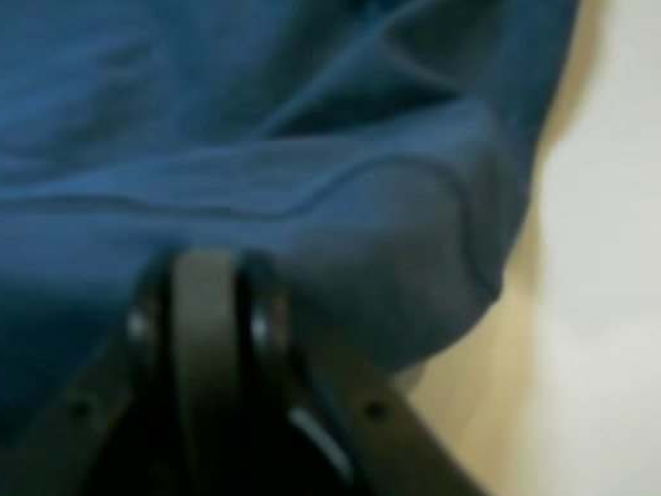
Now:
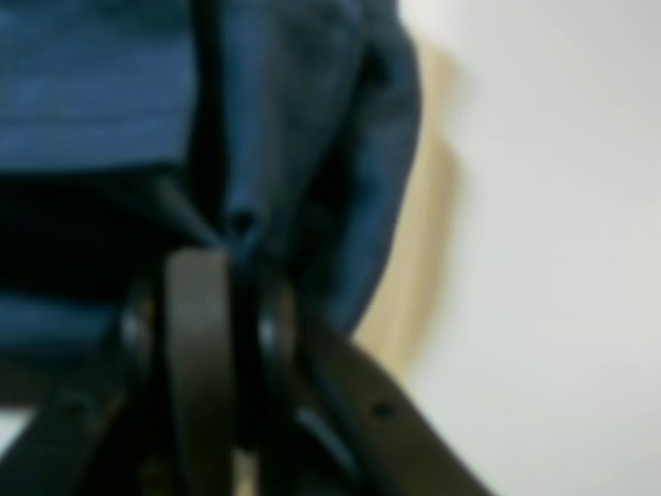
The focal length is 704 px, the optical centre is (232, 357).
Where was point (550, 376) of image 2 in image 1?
[584, 227]
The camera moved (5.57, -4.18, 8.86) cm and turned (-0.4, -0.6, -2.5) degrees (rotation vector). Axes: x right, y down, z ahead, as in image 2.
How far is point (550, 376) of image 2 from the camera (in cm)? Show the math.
Match in image 1: (584, 227)
Lens distortion: small
Without the rotation = (584, 227) rotated by (0.4, 0.6, 2.5) degrees = (599, 237)
Parallax in y = 237 - 376 = -139 px
Pixels from centre = 237 - 357 = -120 px
Depth = (focal length · move down - pixels from centre · move ahead) / parallax = (704 · (-4.18) - (-120) · 8.86) / (-139) = (-2942.72 - (-1063.2)) / (-139) = -1879.52 / (-139) = 13.5 cm
